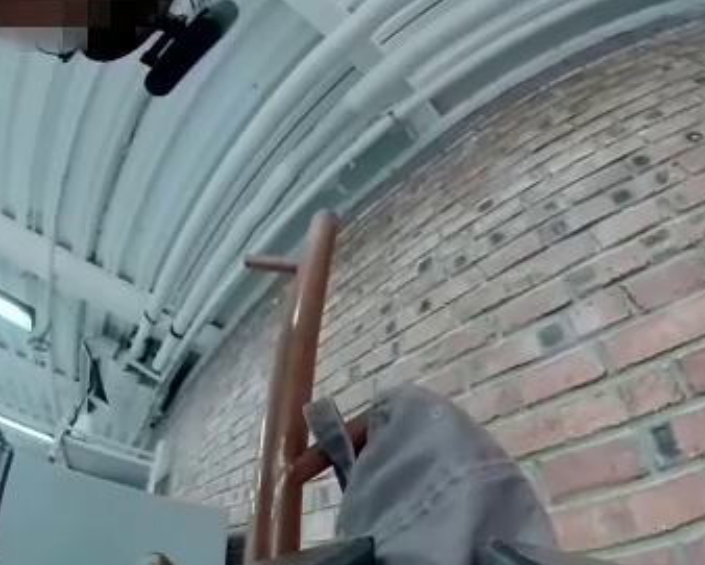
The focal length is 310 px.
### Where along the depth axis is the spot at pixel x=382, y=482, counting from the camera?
approx. 0.11 m

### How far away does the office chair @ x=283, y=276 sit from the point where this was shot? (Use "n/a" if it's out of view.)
n/a

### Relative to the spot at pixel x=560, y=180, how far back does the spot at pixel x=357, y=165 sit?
approx. 0.72 m

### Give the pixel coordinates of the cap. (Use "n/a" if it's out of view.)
x=420, y=455

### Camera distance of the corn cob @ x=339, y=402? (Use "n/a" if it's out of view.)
n/a

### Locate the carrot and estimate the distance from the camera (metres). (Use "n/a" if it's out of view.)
n/a

